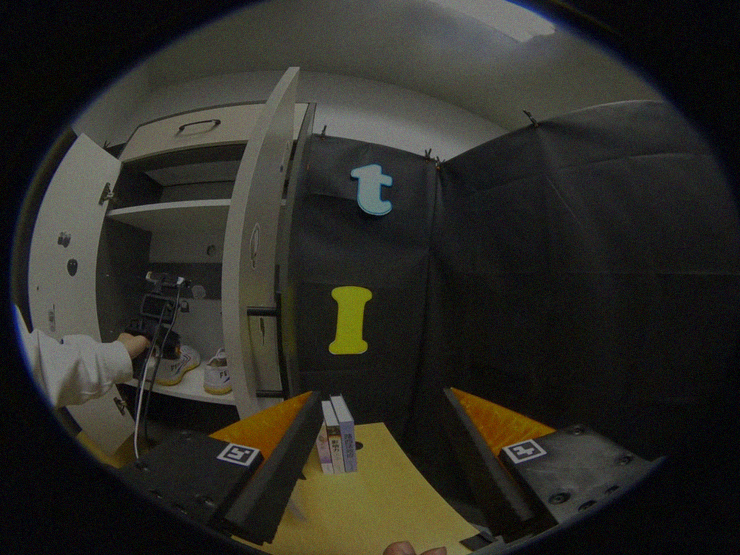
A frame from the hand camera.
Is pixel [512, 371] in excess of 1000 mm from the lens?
No.
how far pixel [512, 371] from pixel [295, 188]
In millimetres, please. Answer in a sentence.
Going straight from pixel [512, 371] to pixel [295, 188] covers 870 mm.
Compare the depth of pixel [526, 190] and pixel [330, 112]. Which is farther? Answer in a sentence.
Between pixel [526, 190] and pixel [330, 112], the one lying at greater depth is pixel [330, 112].
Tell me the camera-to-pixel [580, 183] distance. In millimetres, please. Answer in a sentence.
The estimated depth of pixel [580, 183] from the camera is 493 mm.
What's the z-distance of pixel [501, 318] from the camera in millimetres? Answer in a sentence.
Looking through the camera, pixel [501, 318] is about 777 mm away.
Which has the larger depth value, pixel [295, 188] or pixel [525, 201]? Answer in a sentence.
Between pixel [295, 188] and pixel [525, 201], the greater distance from the camera belongs to pixel [525, 201].
